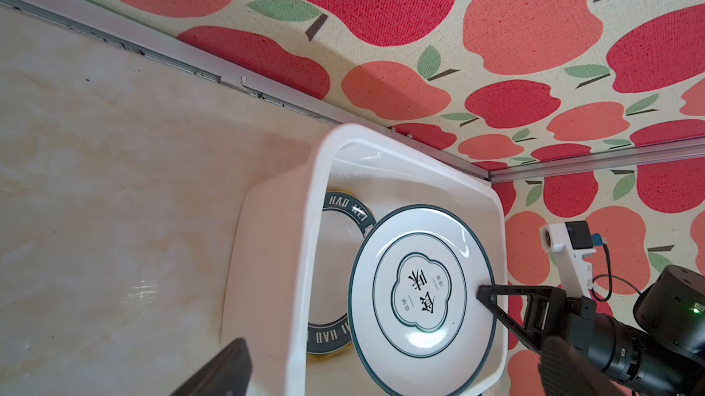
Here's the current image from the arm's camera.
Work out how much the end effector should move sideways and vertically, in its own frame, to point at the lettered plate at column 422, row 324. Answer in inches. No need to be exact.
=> right by 1 inch; down by 6 inches
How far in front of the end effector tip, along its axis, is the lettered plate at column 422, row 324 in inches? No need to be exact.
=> 6 inches
